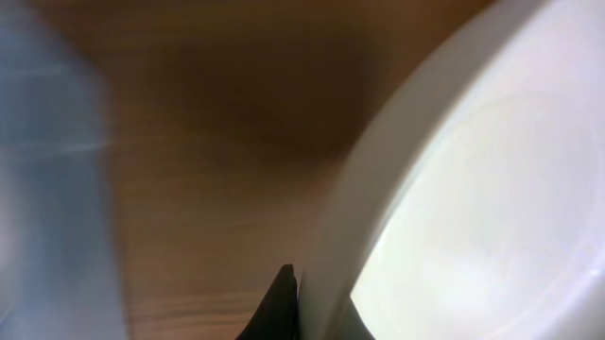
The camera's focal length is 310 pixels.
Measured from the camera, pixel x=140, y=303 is 10.9 inches away.
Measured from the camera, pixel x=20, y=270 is 10.5 inches away.
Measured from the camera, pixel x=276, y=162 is 11.6 inches away.
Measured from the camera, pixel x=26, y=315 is 10.5 inches away.
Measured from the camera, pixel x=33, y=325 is 10.5 inches away.
